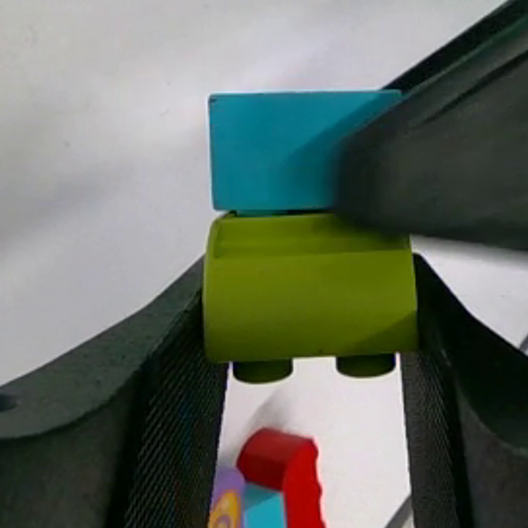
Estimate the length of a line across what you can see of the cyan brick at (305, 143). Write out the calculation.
Real span ≈ 1.9 cm
Edge pixels: (305, 91), (307, 209)
Span in pixels = sqrt((307 - 305)^2 + (209 - 91)^2) = 118 px
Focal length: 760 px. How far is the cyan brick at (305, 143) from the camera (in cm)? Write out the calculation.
Distance from the camera = focal length * real span / span in pixels = 760 * 1.9 / 118 = 12.2 cm
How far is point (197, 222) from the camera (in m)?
0.312
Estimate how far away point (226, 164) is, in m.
0.120
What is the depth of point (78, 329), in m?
0.272
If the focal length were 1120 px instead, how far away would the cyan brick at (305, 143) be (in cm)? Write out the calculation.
Distance from the camera = focal length * real span / span in pixels = 1120 * 1.9 / 118 = 18.0 cm
